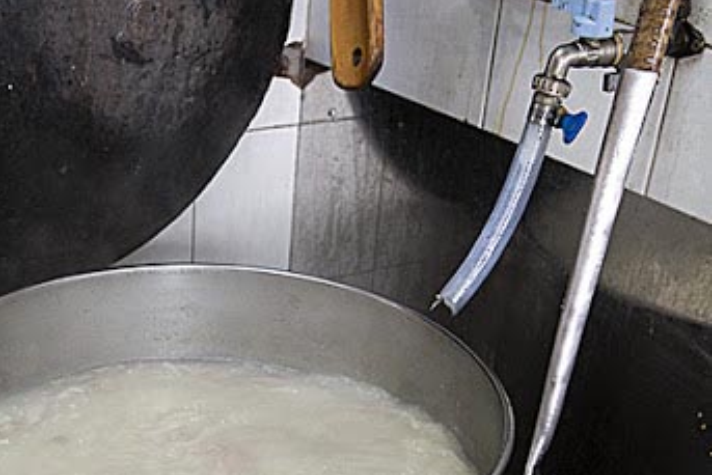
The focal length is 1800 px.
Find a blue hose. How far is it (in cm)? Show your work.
Position in the image: (501, 218)
Edge pixels: (453, 314), (551, 119)
Span in pixels = sqrt((551 - 453)^2 + (314 - 119)^2) = 218 px
True span ≈ 17.3 cm
Depth = focal length * true span / span in pixels = 1800 * 17.3 / 218 = 142.8 cm
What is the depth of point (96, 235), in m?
1.607
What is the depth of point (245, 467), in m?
1.511
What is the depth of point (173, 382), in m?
1.632
